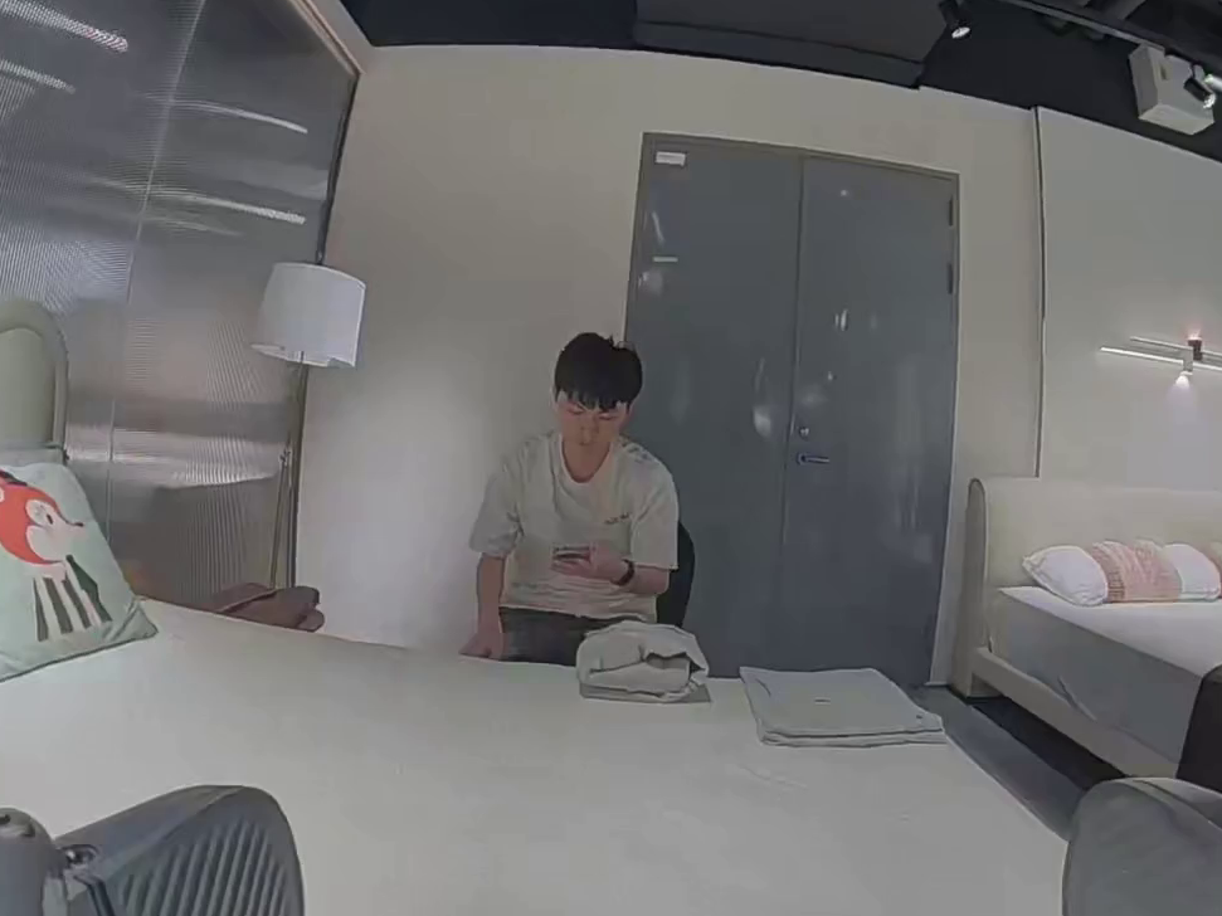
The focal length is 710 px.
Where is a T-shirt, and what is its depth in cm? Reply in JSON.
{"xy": [534, 512], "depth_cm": 169.3}
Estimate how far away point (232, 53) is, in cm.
187.2
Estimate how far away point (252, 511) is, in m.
2.38
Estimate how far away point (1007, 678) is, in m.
2.44
